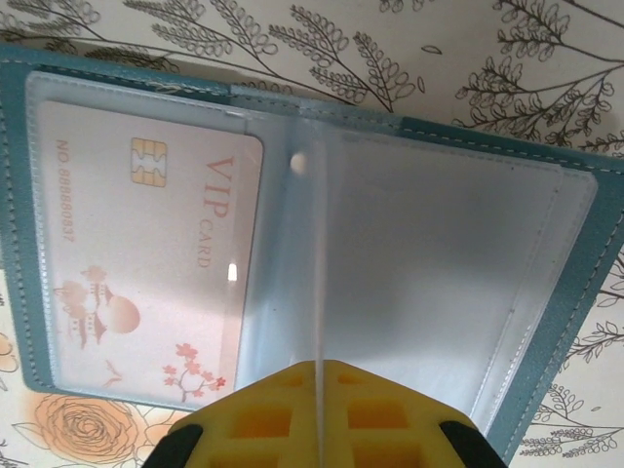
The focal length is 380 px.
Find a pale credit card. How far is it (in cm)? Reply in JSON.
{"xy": [146, 263], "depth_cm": 10.7}
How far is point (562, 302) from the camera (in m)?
0.114
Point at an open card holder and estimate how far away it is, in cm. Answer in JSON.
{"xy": [12, 214], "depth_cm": 10.4}
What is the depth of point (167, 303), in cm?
11.3
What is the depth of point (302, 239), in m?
0.105
